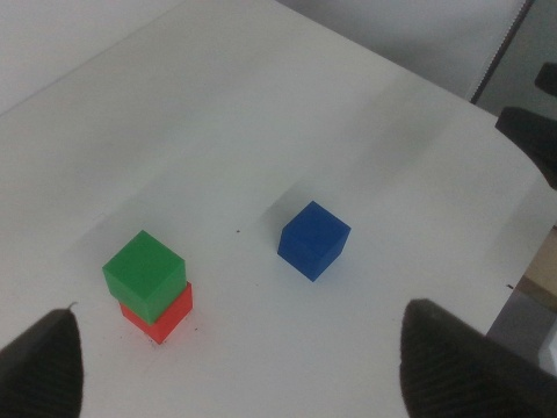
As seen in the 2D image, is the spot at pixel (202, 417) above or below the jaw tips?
below
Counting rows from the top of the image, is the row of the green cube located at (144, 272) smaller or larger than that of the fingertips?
smaller
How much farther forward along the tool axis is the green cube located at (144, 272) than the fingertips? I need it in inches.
approximately 11.4 in
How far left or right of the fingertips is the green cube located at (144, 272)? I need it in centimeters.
left: 6.9 cm
